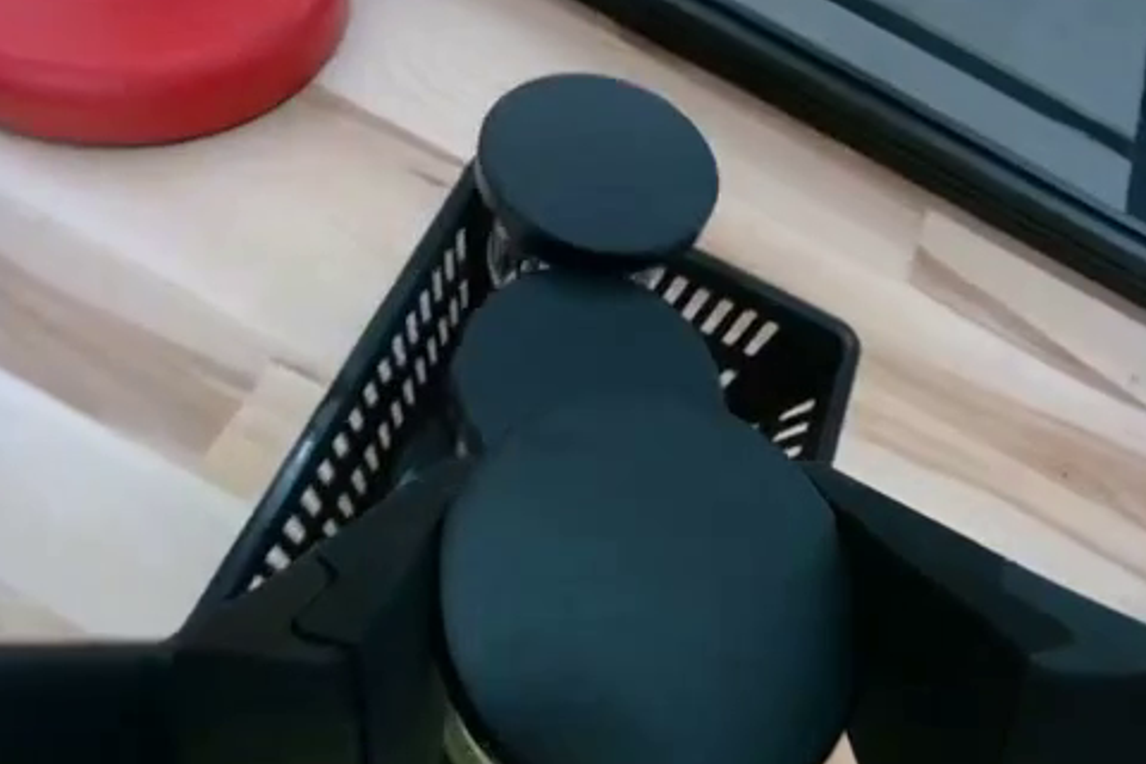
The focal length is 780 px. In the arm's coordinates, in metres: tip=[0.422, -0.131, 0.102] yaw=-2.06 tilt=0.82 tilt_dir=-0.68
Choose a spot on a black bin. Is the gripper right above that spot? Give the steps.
Black bin: pixel (368, 442)
Going straight down, the gripper lands at: (634, 491)
Gap right in the picture ≈ -0.041 m
Gap up in the picture ≈ 0.030 m
Picture right, in the arm's axes = (cos(yaw), sin(yaw)) = (cos(-2.06), sin(-2.06)) = (-0.470, -0.883)
Picture up, in the arm's axes = (-sin(yaw), cos(yaw)) = (0.883, -0.470)
Move = gap right × picture right + gap up × picture up = -0.041 × (-0.470, -0.883) + 0.030 × (0.883, -0.470) = (0.046, 0.022) m
New position = tip + move = (0.422, -0.131) + (0.046, 0.022) = (0.468, -0.109) m
Distance to move = √(0.046² + 0.022²) = 0.051 m
Lined up (within 0.02 m)? 0.051 ≥ 0.02, so no
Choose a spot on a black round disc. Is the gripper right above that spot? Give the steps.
Black round disc: pixel (636, 583)
Going straight down, the gripper lands at: (634, 491)
Gap right in the picture ≈ -0.009 m
Gap up in the picture ≈ -0.017 m
Picture right, in the arm's axes = (cos(yaw), sin(yaw)) = (cos(-2.06), sin(-2.06)) = (-0.470, -0.883)
Picture up, in the arm's axes = (-sin(yaw), cos(yaw)) = (0.883, -0.470)
Move = gap right × picture right + gap up × picture up = -0.009 × (-0.470, -0.883) + (-0.017) × (0.883, -0.470) = (-0.011, 0.016) m
New position = tip + move = (0.422, -0.131) + (-0.011, 0.016) = (0.411, -0.115) m
Distance to move = √((-0.011)² + 0.016²) = 0.019 m
Lined up (within 0.02 m)? 0.019 < 0.02, so yes
